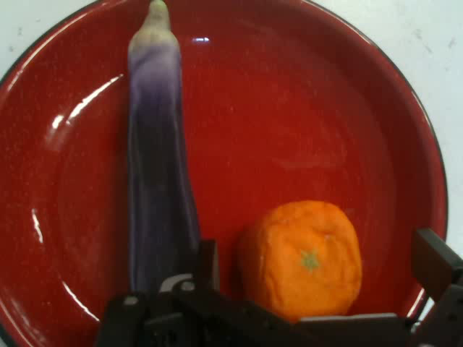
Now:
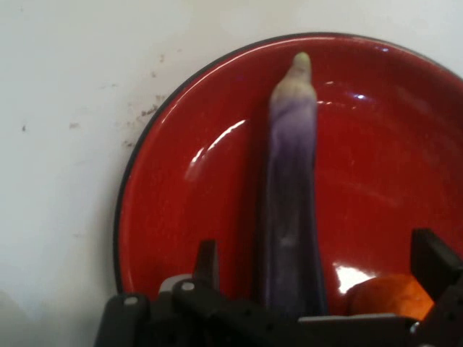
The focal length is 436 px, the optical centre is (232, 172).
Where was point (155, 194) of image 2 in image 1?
[12, 167]
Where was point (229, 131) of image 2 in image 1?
[97, 94]
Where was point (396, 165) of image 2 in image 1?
[276, 106]
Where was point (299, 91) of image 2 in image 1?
[157, 38]
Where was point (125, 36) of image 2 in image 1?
out of view
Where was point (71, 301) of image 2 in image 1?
out of view
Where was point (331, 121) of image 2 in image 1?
[205, 71]
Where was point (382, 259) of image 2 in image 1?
[269, 200]
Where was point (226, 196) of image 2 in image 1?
[99, 161]
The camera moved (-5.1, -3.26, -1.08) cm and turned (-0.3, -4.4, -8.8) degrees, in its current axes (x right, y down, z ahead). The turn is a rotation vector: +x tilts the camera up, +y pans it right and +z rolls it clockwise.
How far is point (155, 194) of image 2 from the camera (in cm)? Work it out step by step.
Same point in image 1: (12, 167)
Lens distortion: small
Corrected for the turn = (12, 167) rotated by (0.3, 4.4, 8.8) degrees = (56, 135)
Shift in x = 56 - 155 = -99 px
Pixels from centre = 56 - 232 = -176 px
Depth = (focal length * move right - pixels from centre * move ahead) / shift = (436 * (-5.1) - (-176) * (-1.08)) / (-99) = (-2223.6 - 190.08) / (-99) = -2413.68 / (-99) = 24.4 cm
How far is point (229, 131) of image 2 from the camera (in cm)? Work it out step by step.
Same point in image 1: (97, 94)
Lens distortion: small
Corrected for the turn = (97, 94) rotated by (0.3, 4.4, 8.8) degrees = (146, 76)
Shift in x = 146 - 229 = -83 px
Pixels from centre = 146 - 232 = -86 px
Depth = (focal length * move right - pixels from centre * move ahead) / shift = (436 * (-5.1) - (-86) * (-1.08)) / (-83) = (-2223.6 - 92.88) / (-83) = -2316.48 / (-83) = 27.9 cm
